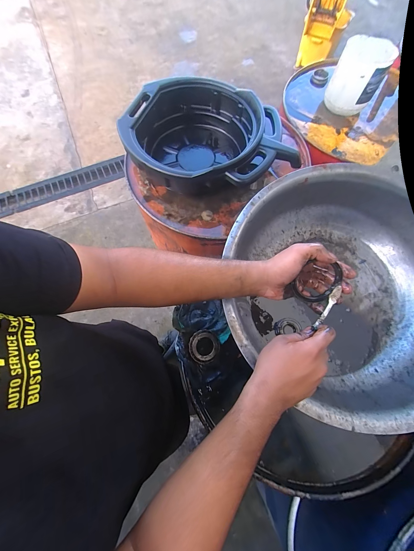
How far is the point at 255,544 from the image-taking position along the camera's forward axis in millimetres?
1067

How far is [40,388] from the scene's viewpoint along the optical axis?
182 millimetres

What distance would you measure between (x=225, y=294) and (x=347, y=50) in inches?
39.14

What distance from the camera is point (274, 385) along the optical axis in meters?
0.289

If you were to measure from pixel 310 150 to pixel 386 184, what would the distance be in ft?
1.161

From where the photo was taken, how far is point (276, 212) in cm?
54.6

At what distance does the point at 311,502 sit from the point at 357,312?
1.791ft

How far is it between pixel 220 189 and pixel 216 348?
17.66 inches

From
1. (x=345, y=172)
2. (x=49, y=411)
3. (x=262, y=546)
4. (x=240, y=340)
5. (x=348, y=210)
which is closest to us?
(x=49, y=411)

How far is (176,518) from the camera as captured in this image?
0.240 m

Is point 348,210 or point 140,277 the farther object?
point 348,210

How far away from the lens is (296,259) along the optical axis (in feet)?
1.066

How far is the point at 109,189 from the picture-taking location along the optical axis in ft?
5.819

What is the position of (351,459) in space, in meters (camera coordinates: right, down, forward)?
(0.303, 0.385, 0.466)

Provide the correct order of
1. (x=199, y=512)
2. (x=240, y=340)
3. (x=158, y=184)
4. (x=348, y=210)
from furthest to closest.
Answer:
(x=158, y=184)
(x=348, y=210)
(x=240, y=340)
(x=199, y=512)

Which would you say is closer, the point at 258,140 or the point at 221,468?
the point at 221,468

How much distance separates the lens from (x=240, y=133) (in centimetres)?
74.1

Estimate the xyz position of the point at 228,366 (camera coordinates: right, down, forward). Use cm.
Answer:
(4.9, 20.6, 50.4)

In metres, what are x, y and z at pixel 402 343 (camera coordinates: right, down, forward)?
(0.448, 0.155, 0.511)

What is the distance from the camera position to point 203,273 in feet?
1.096

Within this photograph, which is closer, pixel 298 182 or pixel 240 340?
pixel 240 340

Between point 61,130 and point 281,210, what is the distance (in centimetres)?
237.8

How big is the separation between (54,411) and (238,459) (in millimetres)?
207
